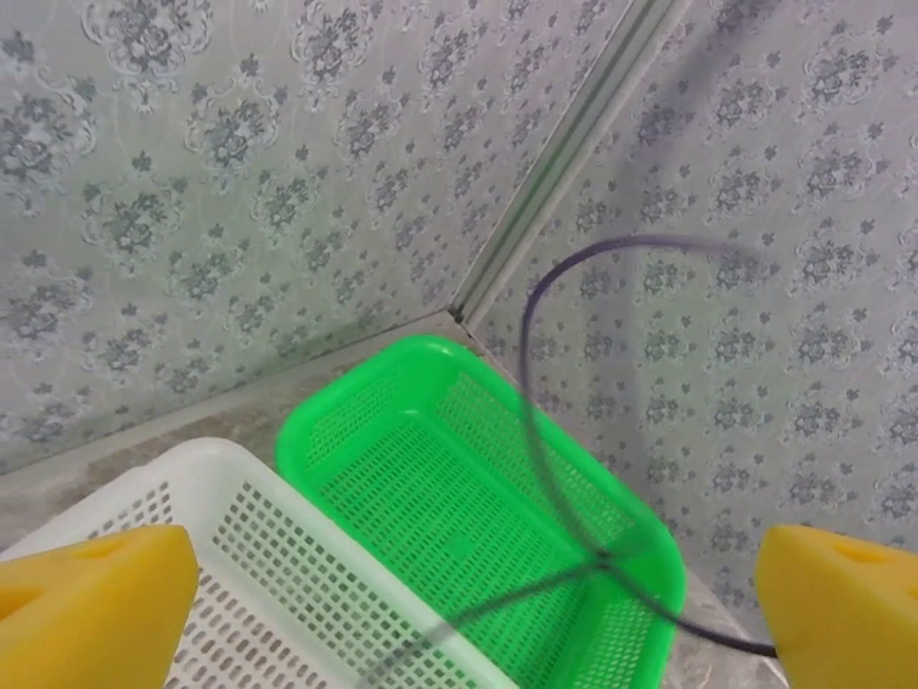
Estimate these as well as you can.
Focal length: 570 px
To aim at the white basket seen at x=297, y=609, where should the TCP go, across and up or down? Give it in inches.
=> 5.4 inches left; 12.1 inches down
how far ahead of the gripper tips is the white basket seen at x=297, y=609 along its axis
Give it in inches.
=> 9.4 inches
